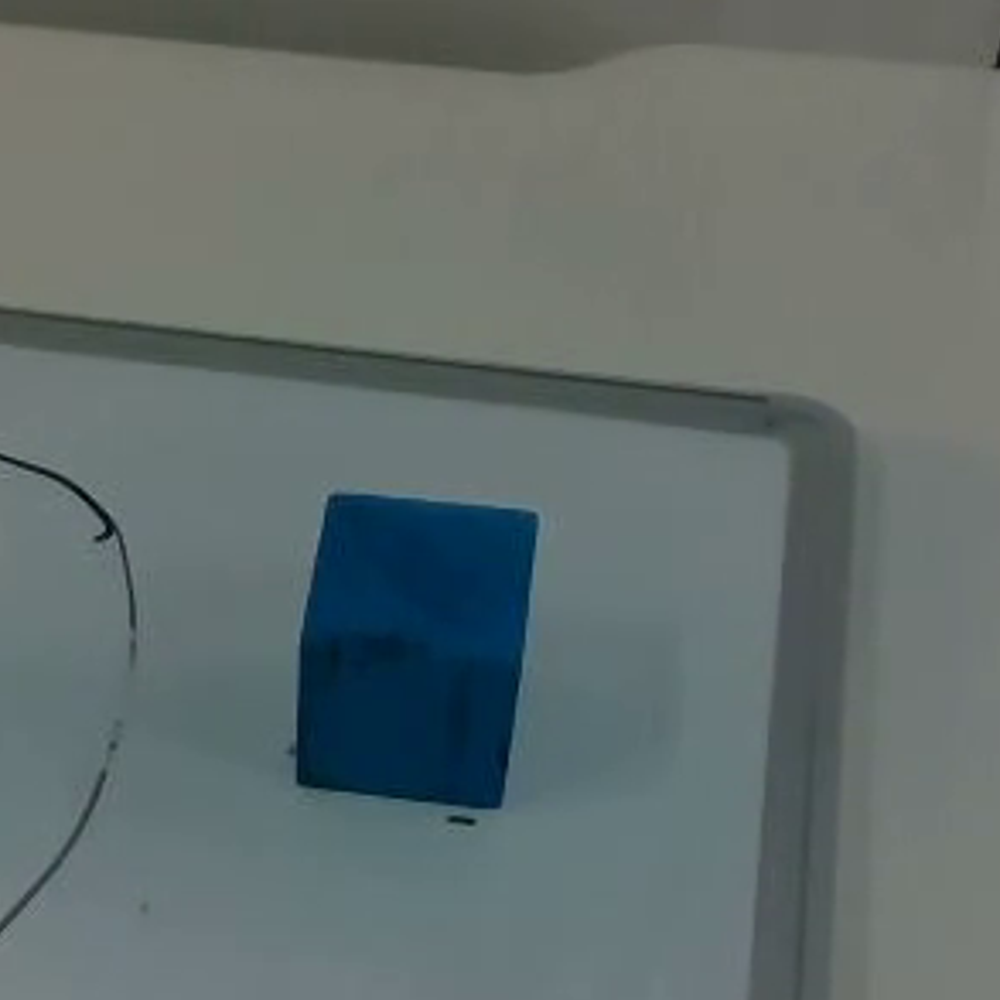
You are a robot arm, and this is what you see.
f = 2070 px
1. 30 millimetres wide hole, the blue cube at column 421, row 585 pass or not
No
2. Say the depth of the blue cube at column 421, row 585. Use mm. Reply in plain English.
The blue cube at column 421, row 585 has a depth from the camera of 458 millimetres.
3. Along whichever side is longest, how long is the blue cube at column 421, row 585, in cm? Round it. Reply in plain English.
Based on the photo, the length of the blue cube at column 421, row 585 is estimated at 7 centimetres.
